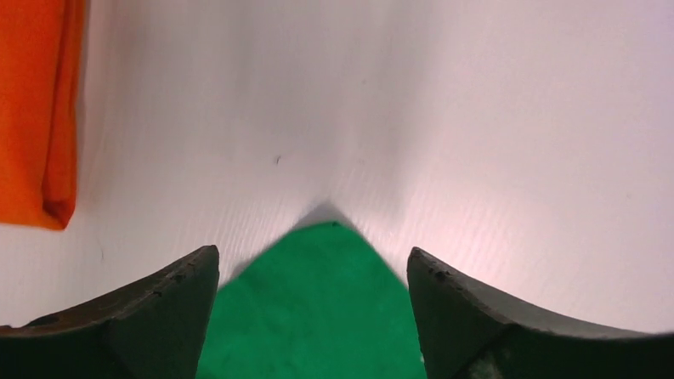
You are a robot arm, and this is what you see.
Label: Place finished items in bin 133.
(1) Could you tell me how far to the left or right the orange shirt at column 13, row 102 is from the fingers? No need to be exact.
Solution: 12 cm left
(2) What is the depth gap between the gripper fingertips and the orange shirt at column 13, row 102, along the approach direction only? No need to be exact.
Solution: 5 cm
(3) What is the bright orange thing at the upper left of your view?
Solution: It looks like a piece of orange fabric with a folded edge.
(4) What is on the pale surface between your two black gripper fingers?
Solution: A green piece of cloth is on the surface between the fingers.
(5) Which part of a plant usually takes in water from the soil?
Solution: The roots usually take in water from the soil.
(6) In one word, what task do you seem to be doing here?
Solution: Folding
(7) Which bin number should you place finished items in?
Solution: You should place finished items in bin 133.
